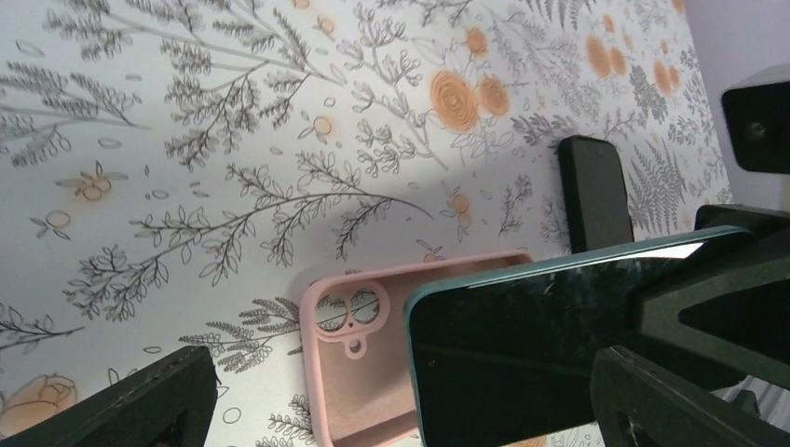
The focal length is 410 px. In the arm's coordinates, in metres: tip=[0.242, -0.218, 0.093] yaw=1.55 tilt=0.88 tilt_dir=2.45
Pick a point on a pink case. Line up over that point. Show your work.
Pink case: pixel (363, 412)
Spot straight below the gripper: (276, 345)
Gap right in the image ~ 0.041 m
Gap up in the image ~ -0.031 m
Image right, in the arm's axes = (cos(yaw), sin(yaw)) = (cos(1.55), sin(1.55)) = (0.021, 1.000)
Image up, in the arm's axes = (-sin(yaw), cos(yaw)) = (-1.000, 0.021)
Move = gap right * image right + gap up * image up = 0.041 * (0.021, 1.000) + (-0.031) * (-1.000, 0.021) = (0.032, 0.040) m
New position = tip + move = (0.242, -0.218) + (0.032, 0.040) = (0.274, -0.178) m
Length of the move = sqrt(0.032**2 + 0.040**2) = 0.051 m
Lined up to begin with (within 0.02 m)? 0.051 >= 0.02, so no
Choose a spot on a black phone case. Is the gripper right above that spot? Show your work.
Black phone case: pixel (566, 151)
Spot straight below the gripper: (276, 345)
Gap right in the image ~ 0.211 m
Gap up in the image ~ 0.128 m
Image right, in the arm's axes = (cos(yaw), sin(yaw)) = (cos(1.55), sin(1.55)) = (0.021, 1.000)
Image up, in the arm's axes = (-sin(yaw), cos(yaw)) = (-1.000, 0.021)
Move = gap right * image right + gap up * image up = 0.211 * (0.021, 1.000) + 0.128 * (-1.000, 0.021) = (-0.124, 0.214) m
New position = tip + move = (0.242, -0.218) + (-0.124, 0.214) = (0.118, -0.004) m
Length of the move = sqrt((-0.124)**2 + 0.214**2) = 0.247 m
Lined up (within 0.02 m)? 0.247 >= 0.02, so no
